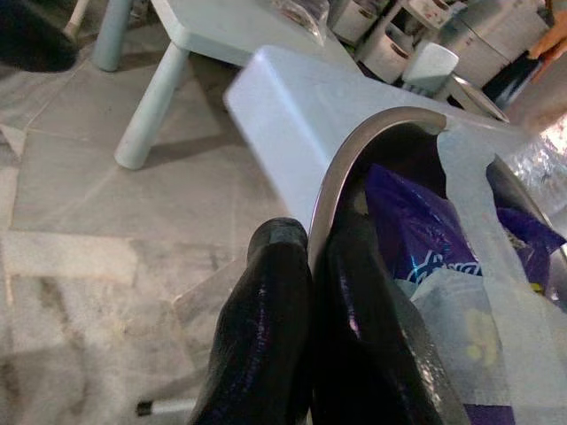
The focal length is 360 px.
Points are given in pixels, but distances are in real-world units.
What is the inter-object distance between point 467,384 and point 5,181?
1.021 metres

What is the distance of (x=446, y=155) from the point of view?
5.56 inches

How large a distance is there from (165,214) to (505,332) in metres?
0.978

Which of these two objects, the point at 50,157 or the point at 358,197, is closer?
the point at 358,197

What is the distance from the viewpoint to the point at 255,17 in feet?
3.373

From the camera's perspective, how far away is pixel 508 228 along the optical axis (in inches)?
6.13

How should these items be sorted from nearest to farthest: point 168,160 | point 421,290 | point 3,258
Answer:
point 421,290
point 3,258
point 168,160

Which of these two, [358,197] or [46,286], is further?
[46,286]

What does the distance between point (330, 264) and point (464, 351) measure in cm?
5.2

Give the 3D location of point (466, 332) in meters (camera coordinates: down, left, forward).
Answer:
(0.034, -0.050, 0.097)

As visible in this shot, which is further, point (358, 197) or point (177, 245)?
point (177, 245)

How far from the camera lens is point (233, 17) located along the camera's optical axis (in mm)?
939

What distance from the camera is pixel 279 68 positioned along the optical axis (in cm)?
20.3

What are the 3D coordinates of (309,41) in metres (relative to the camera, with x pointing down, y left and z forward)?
(-0.548, -0.088, 1.167)

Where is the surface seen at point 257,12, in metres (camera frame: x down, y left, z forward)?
(-0.581, 0.076, 1.057)

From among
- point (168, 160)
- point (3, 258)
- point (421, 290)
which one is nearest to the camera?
point (421, 290)

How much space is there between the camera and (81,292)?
0.781m

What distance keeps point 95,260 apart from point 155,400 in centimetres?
34.2

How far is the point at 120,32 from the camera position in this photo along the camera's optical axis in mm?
1146

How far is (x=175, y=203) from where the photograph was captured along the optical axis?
3.397 ft

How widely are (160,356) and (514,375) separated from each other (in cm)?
81.9

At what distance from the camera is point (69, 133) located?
983mm
